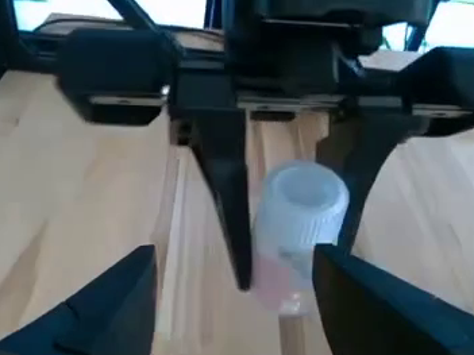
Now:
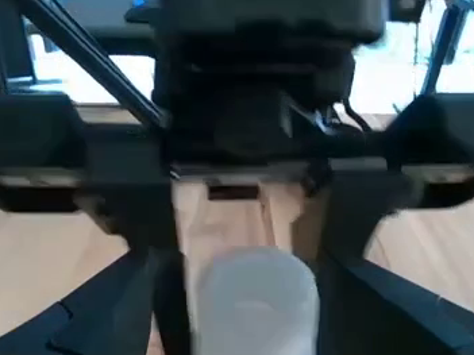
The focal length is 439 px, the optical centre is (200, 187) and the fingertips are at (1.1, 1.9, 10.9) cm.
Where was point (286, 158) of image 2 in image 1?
[324, 93]
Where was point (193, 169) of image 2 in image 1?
[250, 98]
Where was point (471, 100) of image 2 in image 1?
out of view
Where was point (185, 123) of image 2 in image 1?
[247, 61]
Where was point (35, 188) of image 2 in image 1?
[117, 105]
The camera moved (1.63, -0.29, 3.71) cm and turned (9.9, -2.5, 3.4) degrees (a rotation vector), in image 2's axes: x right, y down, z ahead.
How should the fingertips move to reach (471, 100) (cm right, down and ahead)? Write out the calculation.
In image 1: out of view, so can't triangulate
Estimated depth ≈ 13.4 cm
Right of the camera = (x - centre x) · depth / focal length = (471 - 200) · 13.4 / 439 = 8.3 cm
Down from the camera = (y - centre y) · depth / focal length = (100 - 187) · 13.4 / 439 = -2.7 cm
From the fingertips = (right, down, depth) - fingertips = (8.3, -2.7, 13.4) - (1.1, 1.9, 10.9) = (7.2, -4.6, 2.5) cm
Between the fingers? no
